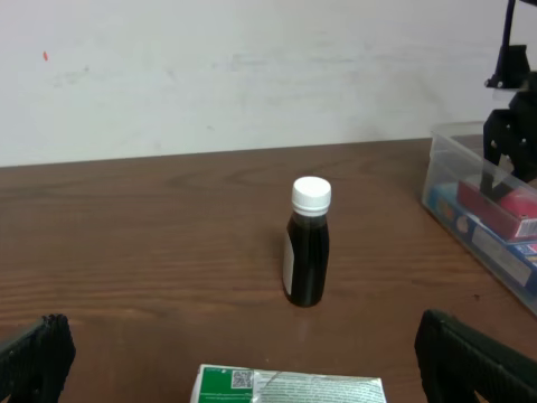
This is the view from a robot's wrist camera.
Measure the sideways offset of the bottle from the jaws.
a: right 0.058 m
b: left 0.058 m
a

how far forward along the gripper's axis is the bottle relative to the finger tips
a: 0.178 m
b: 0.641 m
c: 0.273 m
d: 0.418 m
a

